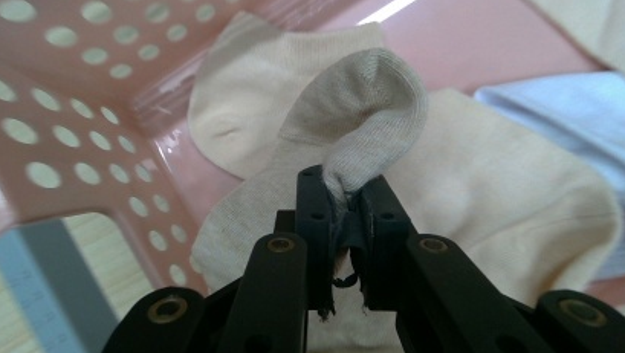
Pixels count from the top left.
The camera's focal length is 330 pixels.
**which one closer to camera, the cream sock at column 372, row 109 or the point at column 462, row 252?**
the point at column 462, row 252

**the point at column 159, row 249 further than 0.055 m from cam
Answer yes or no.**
yes

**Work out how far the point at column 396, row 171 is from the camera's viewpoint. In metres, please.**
approximately 0.128 m

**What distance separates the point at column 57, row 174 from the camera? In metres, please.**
approximately 0.100 m

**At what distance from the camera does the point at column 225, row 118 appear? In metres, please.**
approximately 0.157 m

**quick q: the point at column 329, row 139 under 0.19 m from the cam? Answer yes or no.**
yes

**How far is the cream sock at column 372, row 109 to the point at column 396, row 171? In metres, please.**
approximately 0.032 m

